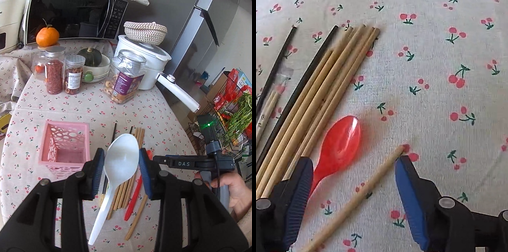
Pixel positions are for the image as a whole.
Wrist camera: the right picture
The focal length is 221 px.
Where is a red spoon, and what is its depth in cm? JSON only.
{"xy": [338, 147], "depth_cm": 16.4}
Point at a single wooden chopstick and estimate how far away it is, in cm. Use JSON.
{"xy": [343, 212], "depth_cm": 15.2}
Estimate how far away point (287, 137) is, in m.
0.186
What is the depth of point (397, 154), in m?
0.151
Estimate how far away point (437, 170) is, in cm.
14.0
